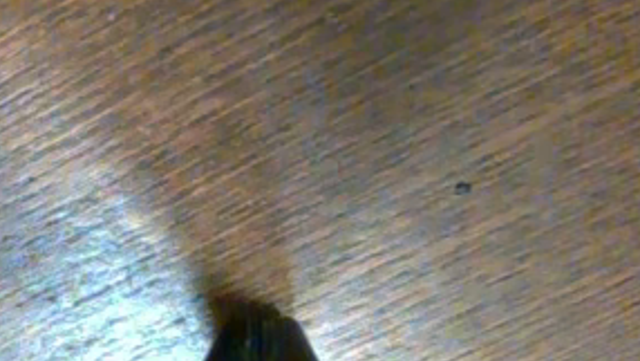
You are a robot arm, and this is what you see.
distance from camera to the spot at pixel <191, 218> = 8.7 cm
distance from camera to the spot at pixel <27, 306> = 8.9 cm
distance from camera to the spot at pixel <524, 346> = 10.9 cm
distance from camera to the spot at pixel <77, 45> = 7.2 cm
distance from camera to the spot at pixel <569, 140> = 9.0 cm
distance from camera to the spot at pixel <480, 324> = 10.5 cm
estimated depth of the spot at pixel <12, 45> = 7.1 cm
